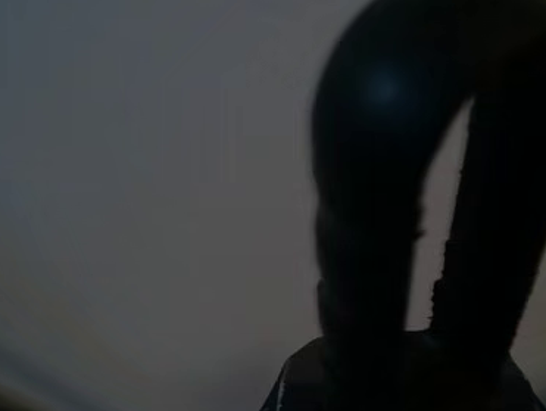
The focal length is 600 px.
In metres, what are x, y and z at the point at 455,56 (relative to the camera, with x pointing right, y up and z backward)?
(0.016, 0.013, -0.052)

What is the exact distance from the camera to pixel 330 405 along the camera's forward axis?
0.232 ft

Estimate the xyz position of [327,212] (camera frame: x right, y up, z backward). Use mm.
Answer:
(6, -1, -61)

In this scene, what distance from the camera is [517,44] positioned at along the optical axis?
0.055 m

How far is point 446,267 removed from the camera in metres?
0.068

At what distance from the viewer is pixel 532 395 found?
0.075m

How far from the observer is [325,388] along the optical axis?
0.072 m

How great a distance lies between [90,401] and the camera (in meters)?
0.484

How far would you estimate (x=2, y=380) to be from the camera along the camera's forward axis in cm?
47.4

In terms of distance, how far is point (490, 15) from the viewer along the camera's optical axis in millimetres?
58

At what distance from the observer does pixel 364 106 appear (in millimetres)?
53

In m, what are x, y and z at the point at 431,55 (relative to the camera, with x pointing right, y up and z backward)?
(0.014, 0.013, -0.052)
